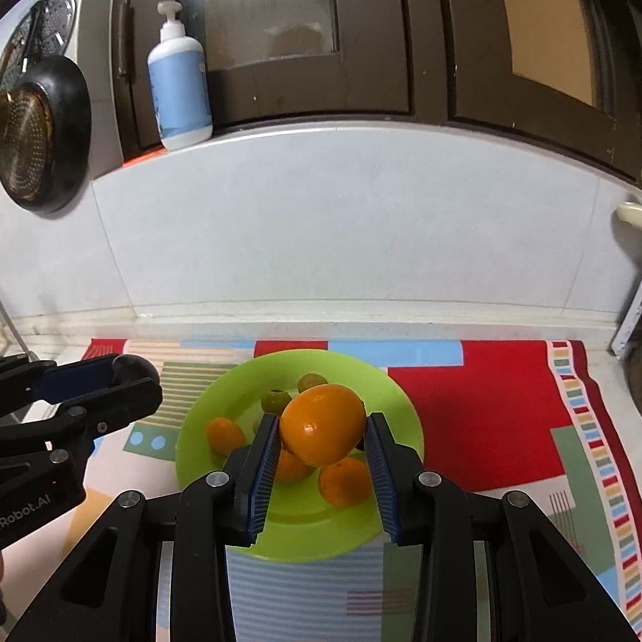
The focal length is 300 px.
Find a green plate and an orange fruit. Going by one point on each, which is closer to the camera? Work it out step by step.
Green plate: at (305, 529), depth ~ 19.0 cm
Orange fruit: at (322, 424), depth ~ 10.6 cm
Depths: 10.6 < 19.0
Closer to the camera: orange fruit
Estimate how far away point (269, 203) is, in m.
0.267
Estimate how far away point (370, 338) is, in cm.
34.0
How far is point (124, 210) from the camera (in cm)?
27.0
